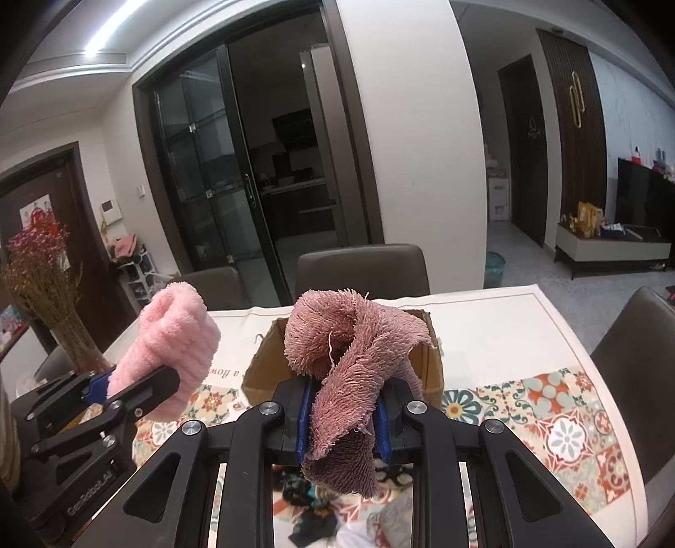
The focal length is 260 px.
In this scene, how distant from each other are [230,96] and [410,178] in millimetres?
1200

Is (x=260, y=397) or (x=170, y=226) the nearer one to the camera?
(x=260, y=397)

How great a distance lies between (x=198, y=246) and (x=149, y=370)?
6.536 feet

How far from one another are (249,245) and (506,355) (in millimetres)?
1674

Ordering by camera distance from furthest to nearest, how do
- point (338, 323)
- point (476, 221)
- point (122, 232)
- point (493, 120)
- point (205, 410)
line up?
point (493, 120) → point (122, 232) → point (476, 221) → point (205, 410) → point (338, 323)

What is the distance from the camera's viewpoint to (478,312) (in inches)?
21.31

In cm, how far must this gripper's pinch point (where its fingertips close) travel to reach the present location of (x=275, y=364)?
27.8

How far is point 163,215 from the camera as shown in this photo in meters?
1.565

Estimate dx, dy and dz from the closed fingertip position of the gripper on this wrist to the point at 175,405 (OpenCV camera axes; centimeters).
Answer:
(-10.8, 3.7, 0.1)

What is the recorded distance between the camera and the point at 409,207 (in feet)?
4.224

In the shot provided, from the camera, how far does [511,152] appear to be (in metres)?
2.470

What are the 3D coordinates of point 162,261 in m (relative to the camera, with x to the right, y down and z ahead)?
(-1.475, -0.238, 1.763)

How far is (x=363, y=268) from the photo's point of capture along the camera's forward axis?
701mm

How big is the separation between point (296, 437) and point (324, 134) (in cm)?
163.8

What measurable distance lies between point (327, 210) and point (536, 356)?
324.0 cm

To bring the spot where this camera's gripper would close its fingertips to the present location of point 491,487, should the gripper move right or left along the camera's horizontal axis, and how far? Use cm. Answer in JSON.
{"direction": "right", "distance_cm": 3.8}

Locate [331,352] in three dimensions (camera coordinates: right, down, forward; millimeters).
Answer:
(-4, 24, 98)

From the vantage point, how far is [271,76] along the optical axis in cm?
247.5

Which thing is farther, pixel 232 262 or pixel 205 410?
pixel 232 262

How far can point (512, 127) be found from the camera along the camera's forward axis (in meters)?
2.228

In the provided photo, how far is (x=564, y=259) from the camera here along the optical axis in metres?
1.778

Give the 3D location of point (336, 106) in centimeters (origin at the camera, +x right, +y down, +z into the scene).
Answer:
(-2.9, -103.5, 119.2)

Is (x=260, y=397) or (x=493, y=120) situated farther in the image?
(x=493, y=120)

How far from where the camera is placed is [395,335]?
89 mm

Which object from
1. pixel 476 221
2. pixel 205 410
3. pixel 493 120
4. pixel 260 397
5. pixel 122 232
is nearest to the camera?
pixel 260 397

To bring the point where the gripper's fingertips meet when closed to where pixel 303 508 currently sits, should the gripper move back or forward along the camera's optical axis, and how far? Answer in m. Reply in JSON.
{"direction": "forward", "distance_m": 0.118}

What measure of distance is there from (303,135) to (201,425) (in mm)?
3725
